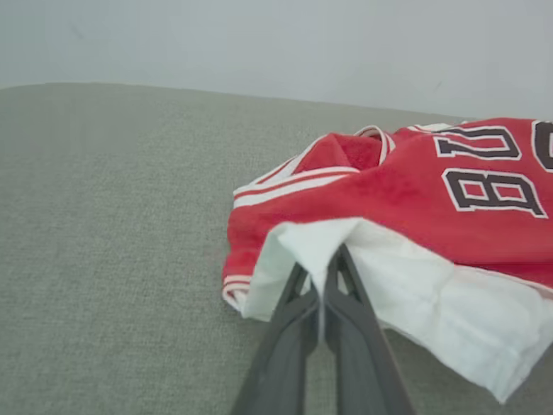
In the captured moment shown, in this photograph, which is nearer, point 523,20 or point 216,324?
point 216,324

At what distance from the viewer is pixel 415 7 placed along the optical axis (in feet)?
1.668

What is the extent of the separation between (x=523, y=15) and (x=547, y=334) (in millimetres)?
605

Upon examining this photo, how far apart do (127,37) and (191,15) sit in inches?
4.03

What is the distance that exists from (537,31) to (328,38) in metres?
0.348

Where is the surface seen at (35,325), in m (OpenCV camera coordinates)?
(-0.109, 0.053, 0.163)

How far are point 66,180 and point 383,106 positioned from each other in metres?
0.500

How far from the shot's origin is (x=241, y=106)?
14.43 inches

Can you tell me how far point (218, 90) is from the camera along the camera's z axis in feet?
1.903

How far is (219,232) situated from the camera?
0.685 ft

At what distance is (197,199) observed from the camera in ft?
0.757

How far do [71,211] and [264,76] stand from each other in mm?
422

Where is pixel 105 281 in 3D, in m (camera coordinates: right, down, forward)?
(-0.086, 0.038, 0.181)

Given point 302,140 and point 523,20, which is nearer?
point 302,140

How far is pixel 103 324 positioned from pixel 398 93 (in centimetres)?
56.3

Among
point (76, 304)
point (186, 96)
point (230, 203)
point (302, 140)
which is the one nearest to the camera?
point (76, 304)

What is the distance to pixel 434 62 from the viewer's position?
55.0cm

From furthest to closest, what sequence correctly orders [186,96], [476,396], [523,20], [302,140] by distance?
[523,20] → [186,96] → [302,140] → [476,396]

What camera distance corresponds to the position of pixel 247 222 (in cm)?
18.6

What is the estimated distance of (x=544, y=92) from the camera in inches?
22.49

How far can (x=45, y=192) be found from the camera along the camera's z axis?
9.23 inches

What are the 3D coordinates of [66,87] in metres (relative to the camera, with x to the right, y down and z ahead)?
(-0.225, -0.129, 0.393)
